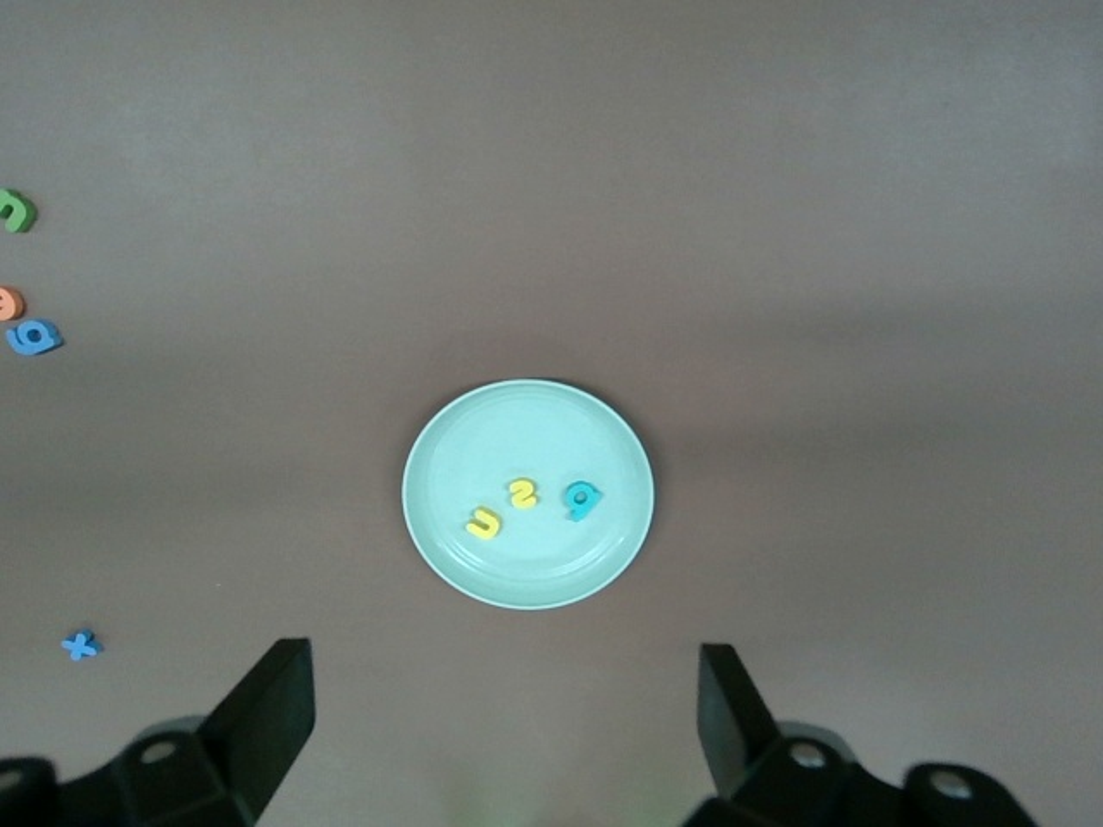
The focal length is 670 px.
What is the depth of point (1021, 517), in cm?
55.6
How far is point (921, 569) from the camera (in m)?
0.571
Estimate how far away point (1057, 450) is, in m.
0.537
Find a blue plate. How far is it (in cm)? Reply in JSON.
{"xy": [526, 481], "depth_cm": 54.1}
